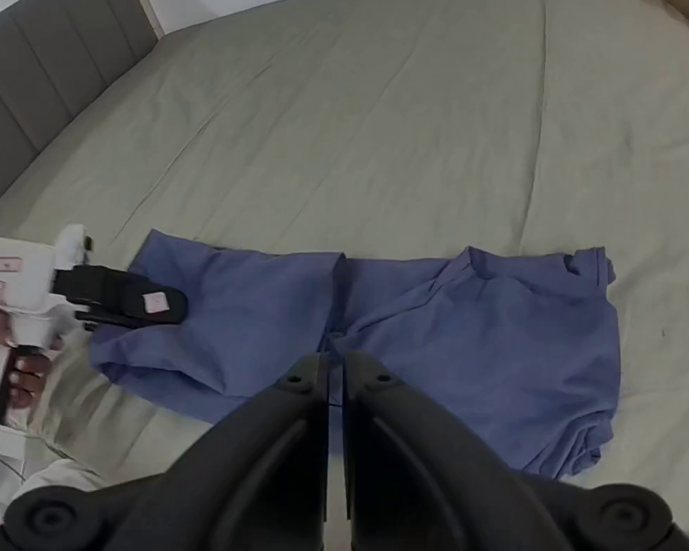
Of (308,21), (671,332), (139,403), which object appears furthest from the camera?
(308,21)

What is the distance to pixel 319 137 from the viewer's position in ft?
1.567

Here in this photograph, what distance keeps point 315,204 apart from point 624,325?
1.024 ft

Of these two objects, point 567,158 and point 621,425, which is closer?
point 621,425

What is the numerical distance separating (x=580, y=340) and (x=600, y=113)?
309mm

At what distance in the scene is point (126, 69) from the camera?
965 mm

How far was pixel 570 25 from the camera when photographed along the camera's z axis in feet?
1.721

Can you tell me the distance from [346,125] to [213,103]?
0.290 m

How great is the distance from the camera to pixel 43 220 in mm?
543

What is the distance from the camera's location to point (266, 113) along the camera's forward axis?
1.794ft

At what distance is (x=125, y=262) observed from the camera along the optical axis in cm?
42.8

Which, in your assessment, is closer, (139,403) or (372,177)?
(139,403)

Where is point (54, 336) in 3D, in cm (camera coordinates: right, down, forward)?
(-26.6, 7.0, 30.8)

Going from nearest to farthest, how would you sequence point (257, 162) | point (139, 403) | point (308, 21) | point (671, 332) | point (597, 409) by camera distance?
point (597, 409)
point (671, 332)
point (139, 403)
point (257, 162)
point (308, 21)

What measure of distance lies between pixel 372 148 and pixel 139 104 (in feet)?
1.915

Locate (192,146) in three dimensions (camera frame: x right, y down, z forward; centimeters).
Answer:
(-22.9, -18.7, 54.4)

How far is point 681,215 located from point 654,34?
1.462ft

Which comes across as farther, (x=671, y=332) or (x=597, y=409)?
(x=671, y=332)

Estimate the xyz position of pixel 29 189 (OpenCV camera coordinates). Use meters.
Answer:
(-0.650, -0.144, 0.639)

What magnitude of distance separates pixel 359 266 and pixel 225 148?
297mm

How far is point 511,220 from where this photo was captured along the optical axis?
0.340 meters

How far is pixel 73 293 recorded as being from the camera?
0.966ft

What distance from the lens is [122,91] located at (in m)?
0.814
